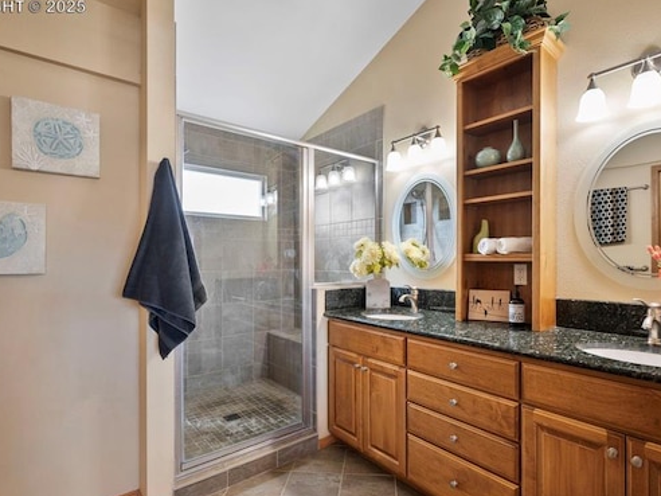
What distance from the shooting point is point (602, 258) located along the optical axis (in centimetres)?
166

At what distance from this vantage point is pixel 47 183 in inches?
68.4

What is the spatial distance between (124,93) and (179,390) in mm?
1616

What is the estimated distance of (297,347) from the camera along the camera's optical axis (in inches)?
101

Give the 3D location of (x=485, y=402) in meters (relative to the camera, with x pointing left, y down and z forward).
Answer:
(-0.69, 0.68, 1.48)

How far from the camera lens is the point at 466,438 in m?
1.55

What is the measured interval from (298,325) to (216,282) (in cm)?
67

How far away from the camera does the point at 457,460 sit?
1.59 m

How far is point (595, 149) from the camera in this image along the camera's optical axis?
1.70 m

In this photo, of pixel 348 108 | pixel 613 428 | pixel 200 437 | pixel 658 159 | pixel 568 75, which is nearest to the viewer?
pixel 613 428

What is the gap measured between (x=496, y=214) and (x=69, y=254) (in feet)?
7.68

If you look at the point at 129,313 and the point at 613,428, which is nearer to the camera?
the point at 613,428

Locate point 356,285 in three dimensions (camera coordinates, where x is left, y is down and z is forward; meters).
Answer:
(-0.21, 0.29, 2.65)

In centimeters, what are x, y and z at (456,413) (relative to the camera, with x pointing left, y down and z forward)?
(-60, 78, 160)

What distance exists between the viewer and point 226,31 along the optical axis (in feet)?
8.59

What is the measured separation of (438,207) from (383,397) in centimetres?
135

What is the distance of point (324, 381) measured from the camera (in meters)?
2.42

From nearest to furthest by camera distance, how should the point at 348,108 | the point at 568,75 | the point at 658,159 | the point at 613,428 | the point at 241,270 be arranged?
the point at 613,428 < the point at 658,159 < the point at 568,75 < the point at 241,270 < the point at 348,108

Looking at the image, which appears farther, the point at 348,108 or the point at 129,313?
the point at 348,108

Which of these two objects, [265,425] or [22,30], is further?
[265,425]

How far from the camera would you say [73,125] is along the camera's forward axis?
5.87 feet

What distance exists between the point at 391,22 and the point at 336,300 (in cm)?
220

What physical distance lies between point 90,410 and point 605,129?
9.62 ft
